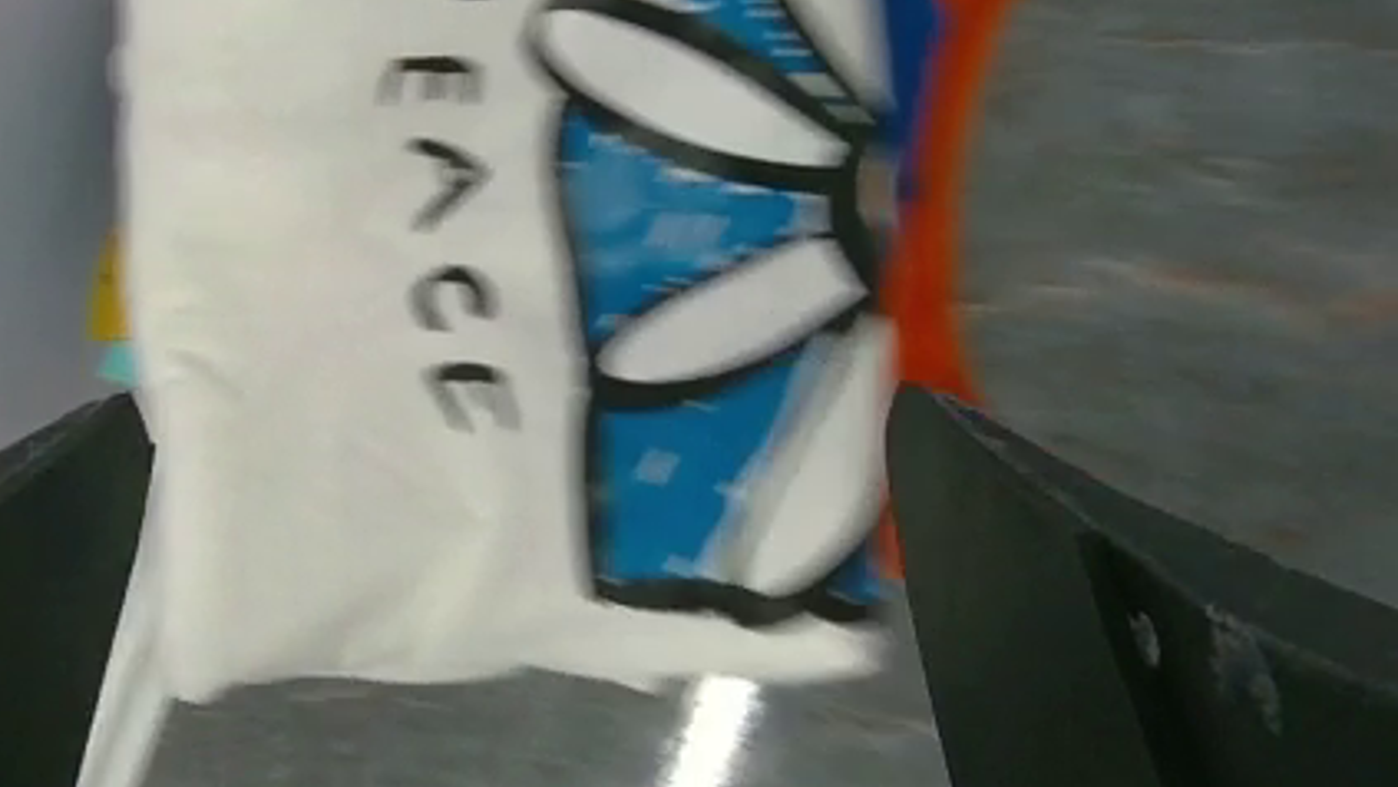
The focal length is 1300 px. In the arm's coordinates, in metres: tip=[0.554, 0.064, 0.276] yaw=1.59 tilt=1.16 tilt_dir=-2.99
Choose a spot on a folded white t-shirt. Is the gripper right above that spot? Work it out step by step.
Folded white t-shirt: pixel (414, 229)
Where the gripper would land: (750, 530)
Error right in the image ≈ -0.086 m
Error up in the image ≈ 0.084 m
Image right, in the arm's axes = (cos(yaw), sin(yaw)) = (cos(1.59), sin(1.59)) = (-0.019, 1.000)
Image up, in the arm's axes = (-sin(yaw), cos(yaw)) = (-1.000, -0.019)
Move = error right × image right + error up × image up = -0.086 × (-0.019, 1.000) + 0.084 × (-1.000, -0.019) = (-0.082, -0.088) m
Goal = tip + move = (0.554, 0.064) + (-0.082, -0.088) = (0.472, -0.024) m
Length of the move = √((-0.082)² + (-0.088)²) = 0.120 m
Lined up (within 0.02 m)? 0.120 ≥ 0.02, so no
